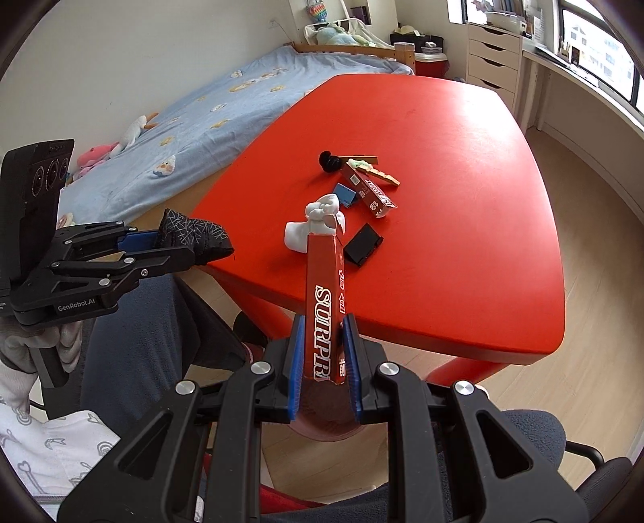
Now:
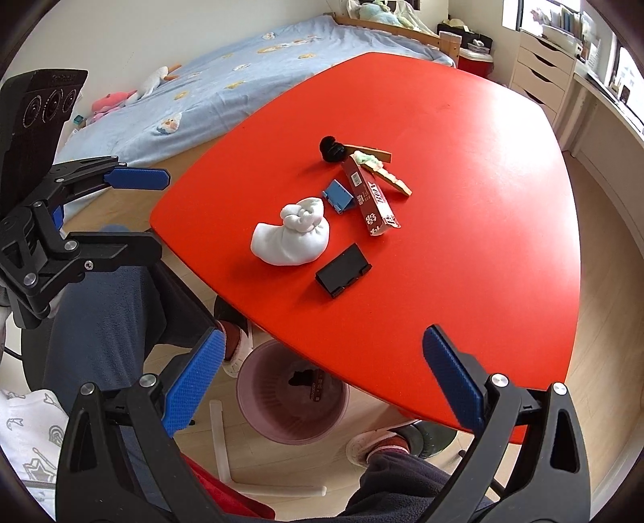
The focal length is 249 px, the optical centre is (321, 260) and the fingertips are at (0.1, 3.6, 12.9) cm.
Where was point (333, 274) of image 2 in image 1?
[355, 248]
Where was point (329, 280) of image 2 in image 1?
[354, 253]
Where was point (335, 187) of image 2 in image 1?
[340, 189]
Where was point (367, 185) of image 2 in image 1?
[365, 182]
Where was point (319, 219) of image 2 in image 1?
[337, 208]
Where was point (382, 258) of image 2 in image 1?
[389, 232]
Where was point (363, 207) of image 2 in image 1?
[365, 199]
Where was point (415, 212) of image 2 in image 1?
[405, 196]
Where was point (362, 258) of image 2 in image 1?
[374, 234]
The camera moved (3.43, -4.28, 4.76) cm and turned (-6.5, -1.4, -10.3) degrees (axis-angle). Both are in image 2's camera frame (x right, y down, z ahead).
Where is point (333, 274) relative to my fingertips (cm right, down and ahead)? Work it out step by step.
Match in image 1: (355, 248)
Lens distortion: small
With the camera's turn undone = (355, 248) rotated by (6.5, 1.4, 10.3) degrees = (366, 226)
Shift in y = 226 − 274 = -48 px
Pixels from centre = 226 − 260 = -34 px
Depth = (focal length × move down − pixels from centre × move ahead) ÷ shift = (249 × (-4.28) − (-34) × 4.76) ÷ (-48) = (-1065.72 − (-161.84)) ÷ (-48) = -903.88 ÷ (-48) = 18.8 cm
Right of the camera = (x − centre x) × depth ÷ focal length = (333 − 321) × 18.8 ÷ 249 = 0.9 cm
Down from the camera = (y − centre y) × depth ÷ focal length = (274 − 260) × 18.8 ÷ 249 = 1.1 cm
Offset = (right, down, depth) − fingertips = (0.9, 1.1, 18.8) − (0.1, 3.6, 12.9) = (0.8, -2.5, 5.9) cm
Between the fingers? no
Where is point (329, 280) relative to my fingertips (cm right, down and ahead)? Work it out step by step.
Match in image 1: (354, 253)
Lens distortion: small
With the camera's turn undone = (354, 253) rotated by (6.5, 1.4, 10.3) degrees = (364, 231)
Shift in y = 231 − 280 = -49 px
Pixels from centre = 231 − 260 = -29 px
Depth = (focal length × move down − pixels from centre × move ahead) ÷ shift = (249 × (-4.28) − (-29) × 4.76) ÷ (-49) = (-1065.72 − (-138.04)) ÷ (-49) = -927.68 ÷ (-49) = 18.9 cm
Right of the camera = (x − centre x) × depth ÷ focal length = (329 − 321) × 18.9 ÷ 249 = 0.6 cm
Down from the camera = (y − centre y) × depth ÷ focal length = (280 − 260) × 18.9 ÷ 249 = 1.5 cm
Offset = (right, down, depth) − fingertips = (0.6, 1.5, 18.9) − (0.1, 3.6, 12.9) = (0.5, -2.1, 6.0) cm
Between the fingers? no
